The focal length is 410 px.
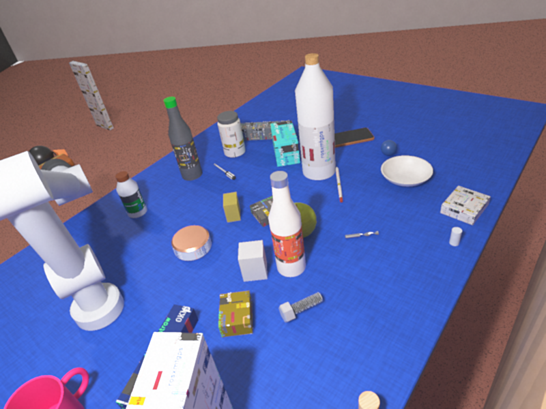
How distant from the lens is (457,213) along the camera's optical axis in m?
0.89

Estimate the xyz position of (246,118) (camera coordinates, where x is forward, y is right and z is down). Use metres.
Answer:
(1.400, -0.092, -0.294)

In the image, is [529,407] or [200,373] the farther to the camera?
[200,373]

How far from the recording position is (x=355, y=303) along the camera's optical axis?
2.507ft

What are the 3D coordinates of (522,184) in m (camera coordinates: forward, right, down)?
(1.903, 1.157, -0.093)

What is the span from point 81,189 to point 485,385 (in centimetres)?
125.2

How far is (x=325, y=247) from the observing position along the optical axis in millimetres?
884

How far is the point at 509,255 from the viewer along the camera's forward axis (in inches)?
62.75

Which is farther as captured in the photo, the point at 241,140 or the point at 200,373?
the point at 241,140

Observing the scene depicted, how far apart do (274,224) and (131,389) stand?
0.36 metres

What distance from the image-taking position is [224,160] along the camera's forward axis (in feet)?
3.96

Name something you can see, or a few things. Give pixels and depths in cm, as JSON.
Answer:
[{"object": "box", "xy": [284, 143], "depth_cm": 110.3}, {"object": "bottle", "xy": [286, 228], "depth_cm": 74.9}, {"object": "bolt", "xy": [298, 307], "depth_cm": 74.7}]

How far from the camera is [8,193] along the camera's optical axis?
20.37 inches

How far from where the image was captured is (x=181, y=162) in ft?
3.65

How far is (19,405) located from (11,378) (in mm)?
131

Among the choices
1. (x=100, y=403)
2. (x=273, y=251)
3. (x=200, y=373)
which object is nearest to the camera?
(x=200, y=373)

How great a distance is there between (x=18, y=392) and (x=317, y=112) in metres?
0.77

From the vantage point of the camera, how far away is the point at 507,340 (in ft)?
4.36
